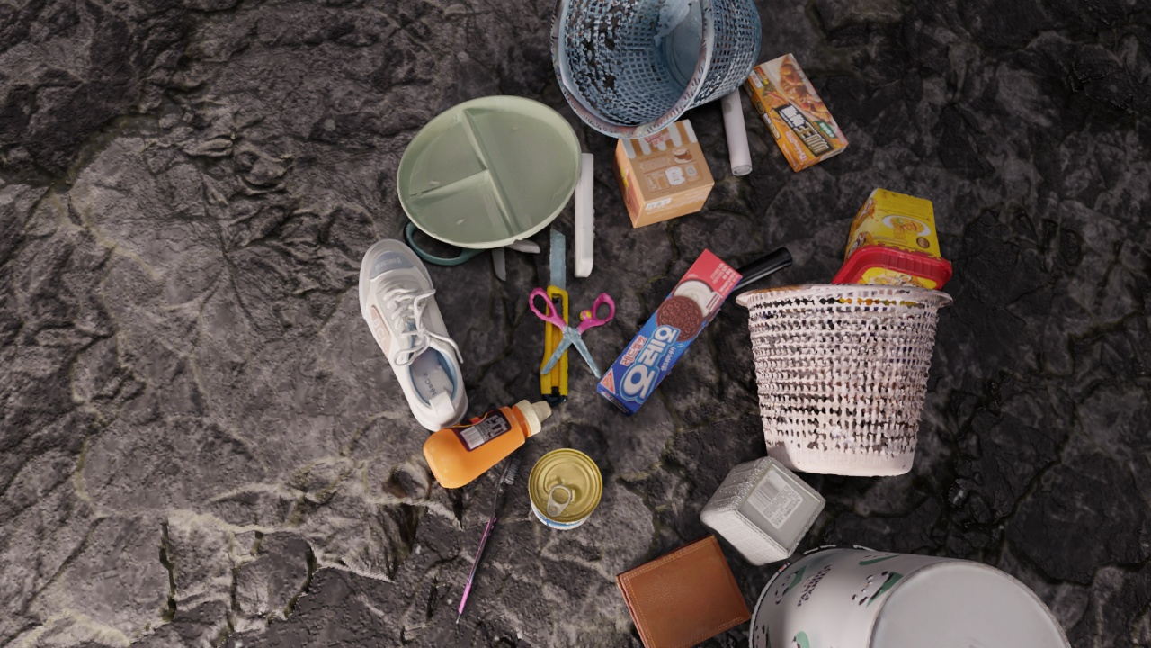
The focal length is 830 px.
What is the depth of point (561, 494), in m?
0.850
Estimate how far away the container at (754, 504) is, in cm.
89.3
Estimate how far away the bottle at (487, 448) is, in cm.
92.6
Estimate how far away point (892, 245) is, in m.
0.947
